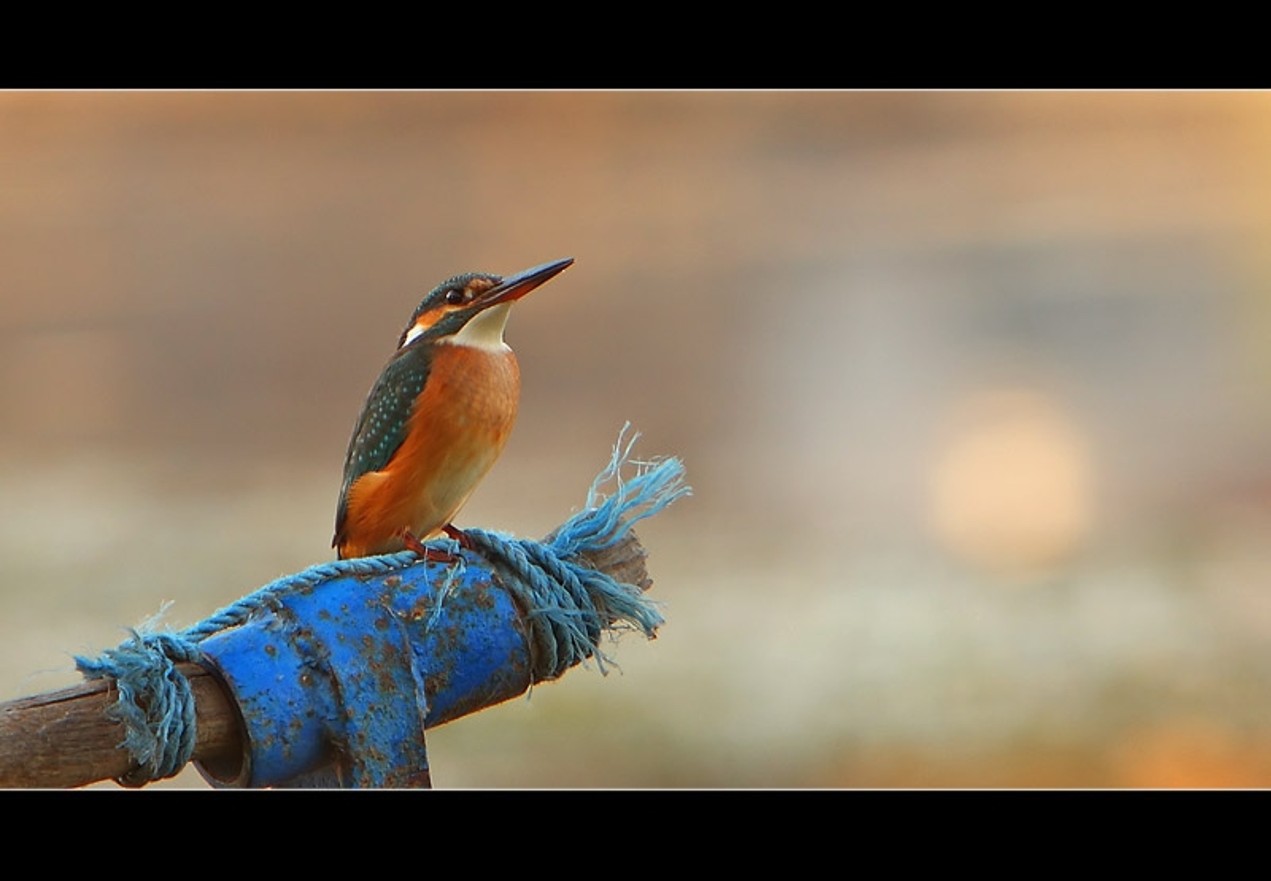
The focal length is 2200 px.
1. From the blue plastic pipe at pixel (366,673), how far is the kingfisher at pixel (436,416)? Round it.
That's roughly 19 centimeters.
2. Please give distance of pixel (11,754) from the blue rope at pixel (518,562). Round it.
Somewhere around 20 centimeters.
3. What depth does the camera see pixel (510,635) at? Round it.
Close to 82 centimeters.
4. Distance of the blue plastic pipe at pixel (366,673) from the lens? Round it.
I'd say 79 centimeters.
5. Tell which is farther away: the kingfisher at pixel (436,416) or the blue rope at pixel (518,562).
The kingfisher is further.
6. How far away from the viewer does pixel (423,607) sit? Round it.
81 centimeters or so.
7. What's farther from the viewpoint: pixel (11,754) or pixel (421,348)?
Pixel (421,348) lies farther out.
8. I want to know how far pixel (421,348) is from pixel (510,635). Round it.
I get 20 centimeters.
